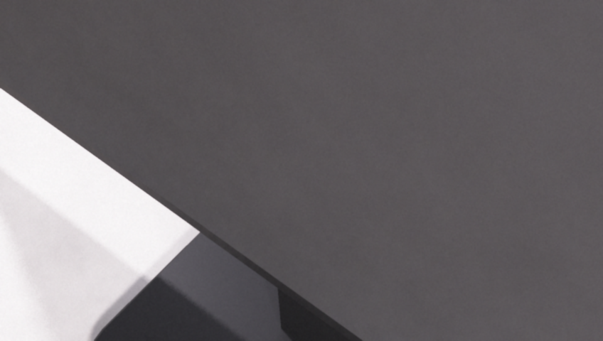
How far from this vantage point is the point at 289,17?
436 millimetres

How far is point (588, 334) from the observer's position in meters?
0.45

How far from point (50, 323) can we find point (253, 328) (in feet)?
0.40

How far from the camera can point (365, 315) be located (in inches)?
22.60

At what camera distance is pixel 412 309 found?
53.4cm

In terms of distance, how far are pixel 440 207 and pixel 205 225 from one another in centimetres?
20.8

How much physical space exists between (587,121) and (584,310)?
0.333 feet

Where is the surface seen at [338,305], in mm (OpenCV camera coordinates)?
(18, 66, 588)

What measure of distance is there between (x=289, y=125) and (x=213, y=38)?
0.05 metres

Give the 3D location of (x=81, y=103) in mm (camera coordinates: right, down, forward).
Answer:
(-117, -36, 635)

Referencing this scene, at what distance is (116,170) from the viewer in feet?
2.20

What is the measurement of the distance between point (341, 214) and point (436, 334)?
72 millimetres

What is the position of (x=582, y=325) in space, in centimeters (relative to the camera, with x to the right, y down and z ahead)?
(10.4, 5.8, 44.5)

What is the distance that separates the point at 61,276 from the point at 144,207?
0.07 meters

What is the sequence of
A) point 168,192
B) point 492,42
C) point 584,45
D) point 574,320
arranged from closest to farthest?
point 584,45
point 492,42
point 574,320
point 168,192

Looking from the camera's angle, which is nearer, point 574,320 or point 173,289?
point 574,320

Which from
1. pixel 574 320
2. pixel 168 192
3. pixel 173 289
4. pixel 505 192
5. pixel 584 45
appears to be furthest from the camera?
pixel 173 289

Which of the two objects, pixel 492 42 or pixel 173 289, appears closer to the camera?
pixel 492 42

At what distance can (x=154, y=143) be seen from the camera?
60.4 cm

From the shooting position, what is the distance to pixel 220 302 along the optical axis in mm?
707

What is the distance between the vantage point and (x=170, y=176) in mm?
621

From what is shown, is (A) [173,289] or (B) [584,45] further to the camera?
(A) [173,289]

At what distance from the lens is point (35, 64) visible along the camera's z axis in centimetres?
64.2
